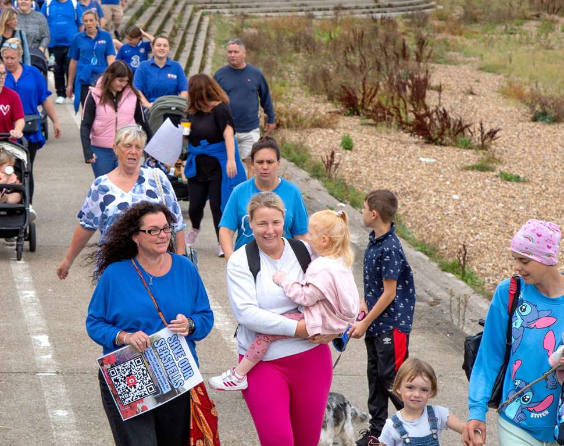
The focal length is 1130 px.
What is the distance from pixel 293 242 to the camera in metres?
5.86

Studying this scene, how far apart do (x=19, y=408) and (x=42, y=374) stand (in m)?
0.65

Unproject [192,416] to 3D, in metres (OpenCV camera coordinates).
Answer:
(-0.43, 0.93, 5.46)

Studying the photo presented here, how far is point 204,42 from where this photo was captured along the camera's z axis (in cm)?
3114

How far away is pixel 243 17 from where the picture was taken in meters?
40.5

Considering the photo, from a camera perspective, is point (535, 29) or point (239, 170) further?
point (535, 29)

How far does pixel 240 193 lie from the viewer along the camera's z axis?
7209 mm

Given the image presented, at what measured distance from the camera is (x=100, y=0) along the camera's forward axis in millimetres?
27831

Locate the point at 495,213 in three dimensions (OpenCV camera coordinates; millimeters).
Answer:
(2856, -125, 15159)

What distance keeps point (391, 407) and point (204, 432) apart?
2.81 meters

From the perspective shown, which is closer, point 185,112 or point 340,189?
point 185,112

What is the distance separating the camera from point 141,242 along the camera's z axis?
5.38 metres

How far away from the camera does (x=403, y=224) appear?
14.2 meters

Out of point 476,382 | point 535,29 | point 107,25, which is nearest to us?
point 476,382

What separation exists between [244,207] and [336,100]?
17347mm

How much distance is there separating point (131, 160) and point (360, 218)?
18.8 ft

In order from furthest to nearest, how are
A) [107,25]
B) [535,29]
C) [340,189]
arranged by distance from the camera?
[535,29] → [107,25] → [340,189]

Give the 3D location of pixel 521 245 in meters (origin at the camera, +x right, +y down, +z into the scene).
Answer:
(1.04, 0.10, 4.90)

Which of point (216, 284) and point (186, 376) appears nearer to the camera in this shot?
point (186, 376)

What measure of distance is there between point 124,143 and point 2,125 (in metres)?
4.32

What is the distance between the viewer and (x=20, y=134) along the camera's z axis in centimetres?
1089

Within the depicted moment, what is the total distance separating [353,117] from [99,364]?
1801 centimetres

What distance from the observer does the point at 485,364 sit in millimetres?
5174
